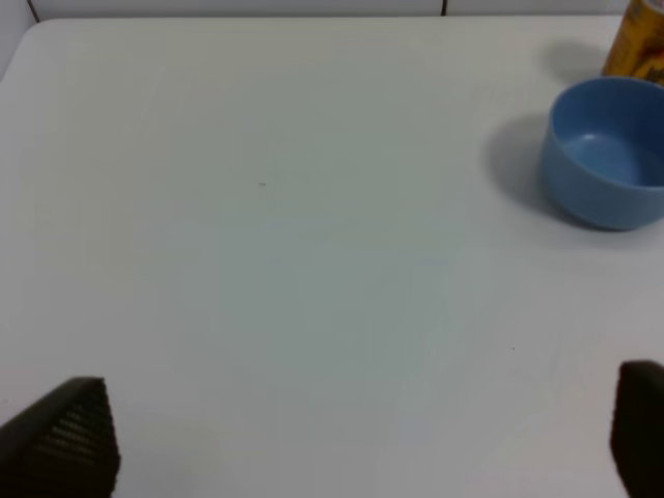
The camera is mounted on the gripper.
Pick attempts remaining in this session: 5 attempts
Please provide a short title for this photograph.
Blue Bowl on a White Table
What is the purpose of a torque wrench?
A torque wrench is used to tighten a fastener to a specified torque.
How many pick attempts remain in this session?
5 attempts
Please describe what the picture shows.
The picture shows a mostly empty white tabletop with a blue bowl and part of a yellow-orange object at the upper right, and dark gripper tips at the lower left and right edges.
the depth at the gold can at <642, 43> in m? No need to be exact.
About 0.47 m.
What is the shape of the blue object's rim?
The rim of the blue object is round.
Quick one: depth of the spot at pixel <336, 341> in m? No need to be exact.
I'd estimate 0.38 m.
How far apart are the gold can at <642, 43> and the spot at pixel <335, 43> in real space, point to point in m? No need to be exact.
Looks like 0.26 m.
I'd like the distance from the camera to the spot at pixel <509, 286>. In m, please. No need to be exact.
That's 0.41 m.
